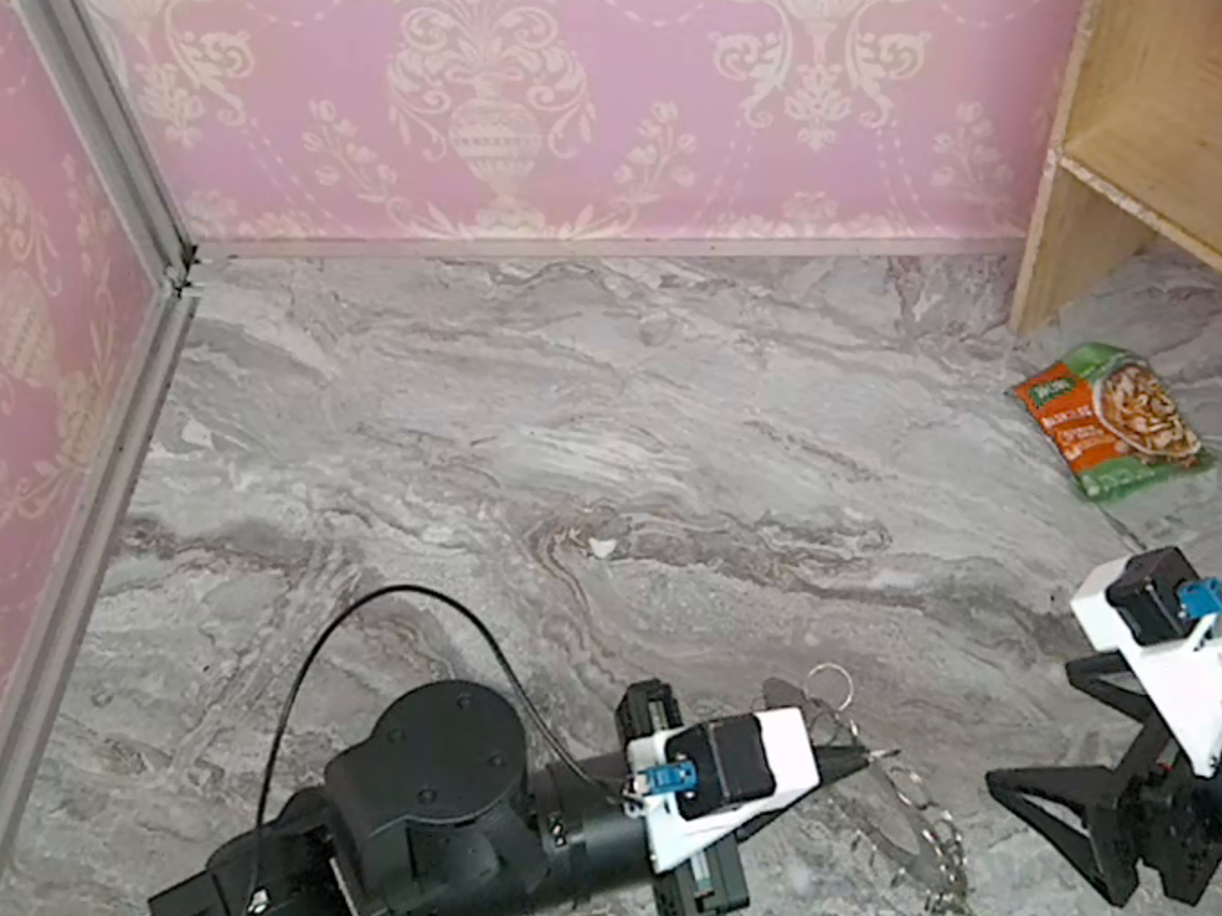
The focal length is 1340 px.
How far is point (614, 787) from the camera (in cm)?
55.1
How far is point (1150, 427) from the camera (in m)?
1.092
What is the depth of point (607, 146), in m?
1.193
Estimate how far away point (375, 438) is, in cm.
110.1
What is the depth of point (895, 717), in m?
0.944
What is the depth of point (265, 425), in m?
1.111
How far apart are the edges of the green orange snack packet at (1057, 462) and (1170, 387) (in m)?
0.125
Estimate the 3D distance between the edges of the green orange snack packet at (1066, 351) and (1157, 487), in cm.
14.4
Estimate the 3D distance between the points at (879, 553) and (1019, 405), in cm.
18.9
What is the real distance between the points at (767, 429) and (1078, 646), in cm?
30.2
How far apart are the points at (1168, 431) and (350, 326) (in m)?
0.706
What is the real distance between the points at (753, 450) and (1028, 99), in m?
0.373
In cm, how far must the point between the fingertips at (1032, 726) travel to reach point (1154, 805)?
10.9
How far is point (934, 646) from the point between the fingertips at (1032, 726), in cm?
31.3
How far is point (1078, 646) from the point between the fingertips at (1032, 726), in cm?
33.0
